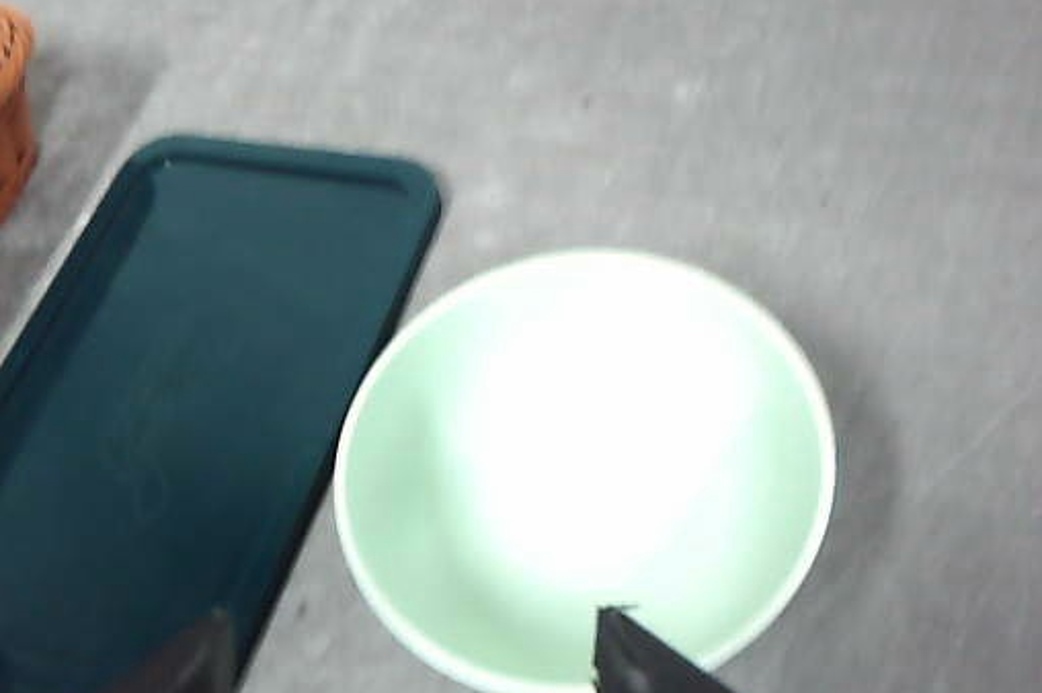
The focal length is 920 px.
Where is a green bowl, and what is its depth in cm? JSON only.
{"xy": [593, 431], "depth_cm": 32.2}
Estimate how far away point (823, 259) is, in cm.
32.6
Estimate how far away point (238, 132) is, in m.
0.44
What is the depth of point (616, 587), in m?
0.29
